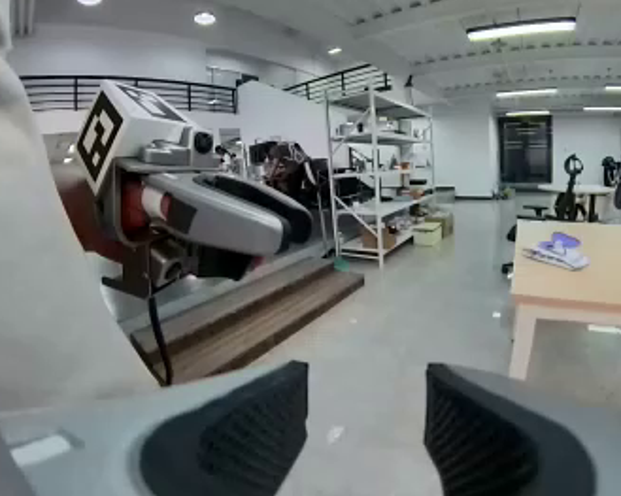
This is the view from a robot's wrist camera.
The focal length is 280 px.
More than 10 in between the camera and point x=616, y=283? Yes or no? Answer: Yes
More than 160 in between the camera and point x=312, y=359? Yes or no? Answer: No
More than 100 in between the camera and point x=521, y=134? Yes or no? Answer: Yes
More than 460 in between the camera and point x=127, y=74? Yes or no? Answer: No
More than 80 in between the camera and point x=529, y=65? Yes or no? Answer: Yes
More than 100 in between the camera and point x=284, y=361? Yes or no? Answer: No
